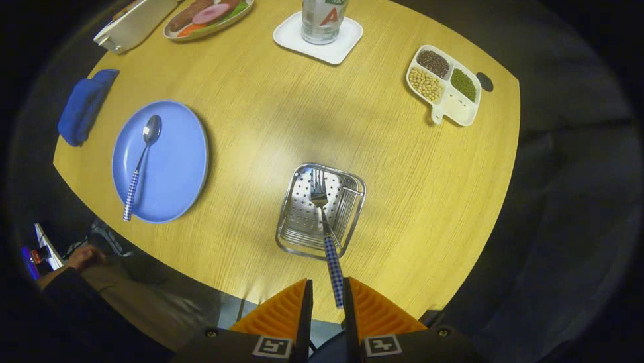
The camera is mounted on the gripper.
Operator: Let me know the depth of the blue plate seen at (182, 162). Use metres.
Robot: 0.28 m, roughly.
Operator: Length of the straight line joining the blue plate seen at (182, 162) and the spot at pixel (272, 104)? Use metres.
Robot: About 0.17 m, straight-line.
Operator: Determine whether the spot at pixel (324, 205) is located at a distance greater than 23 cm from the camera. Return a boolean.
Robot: True
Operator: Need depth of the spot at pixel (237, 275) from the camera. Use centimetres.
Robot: The depth is 30 cm.
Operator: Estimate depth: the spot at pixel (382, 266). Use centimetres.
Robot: About 32 cm from the camera.
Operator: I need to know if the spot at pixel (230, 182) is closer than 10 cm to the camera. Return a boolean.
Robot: False
